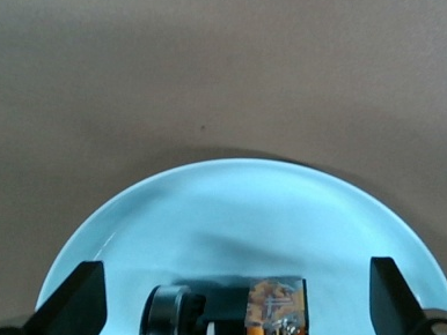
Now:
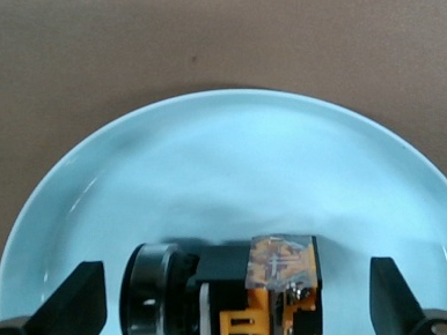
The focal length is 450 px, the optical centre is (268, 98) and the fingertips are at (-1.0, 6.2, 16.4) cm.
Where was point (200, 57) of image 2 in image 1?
[208, 126]
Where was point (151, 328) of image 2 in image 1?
out of view
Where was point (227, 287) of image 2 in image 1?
[229, 325]
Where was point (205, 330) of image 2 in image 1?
out of view
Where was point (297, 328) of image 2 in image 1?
out of view
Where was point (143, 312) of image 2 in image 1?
out of view
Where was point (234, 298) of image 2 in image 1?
out of view
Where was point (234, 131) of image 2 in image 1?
[237, 190]
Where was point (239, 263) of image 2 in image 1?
[239, 304]
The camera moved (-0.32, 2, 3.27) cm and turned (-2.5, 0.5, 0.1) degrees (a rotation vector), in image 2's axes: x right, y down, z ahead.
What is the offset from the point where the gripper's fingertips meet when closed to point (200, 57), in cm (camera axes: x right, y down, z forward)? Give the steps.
Match in image 1: (208, 126)
Lens distortion: small
Corrected for the turn = (208, 126) rotated by (2.5, -0.5, -0.1) degrees = (204, 106)
Shift in y = 106 - 57 = 49 px
Pixels from centre = 106 - 98 = 8 px
Depth = (focal length × move down - pixels from centre × move ahead) / shift = (450 × 2 - 8 × 3.27) / 49 = (900 - 26.16) / 49 = 873.84 / 49 = 17.8 cm
Right of the camera = (x - centre x) × depth / focal length = (200 - 268) × 17.8 / 450 = -2.7 cm
Down from the camera = (y - centre y) × depth / focal length = (57 - 98) × 17.8 / 450 = -1.6 cm
Offset = (right, down, depth) - fingertips = (-2.7, -1.6, 17.8) - (-1.0, 6.2, 16.4) = (-1.7, -7.8, 1.4) cm
Between the fingers? no
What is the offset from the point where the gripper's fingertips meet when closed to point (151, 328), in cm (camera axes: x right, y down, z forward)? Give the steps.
Match in image 1: out of view, so can't triangulate
Depth ≈ 15.1 cm
Right of the camera = (x - centre x) × depth / focal length = (151 - 268) × 15.1 / 450 = -3.9 cm
Down from the camera = (y - centre y) × depth / focal length = (328 - 98) × 15.1 / 450 = 7.7 cm
Offset = (right, down, depth) - fingertips = (-3.9, 7.7, 15.1) - (-1.0, 6.2, 16.4) = (-2.9, 1.5, -1.3) cm
Between the fingers? maybe
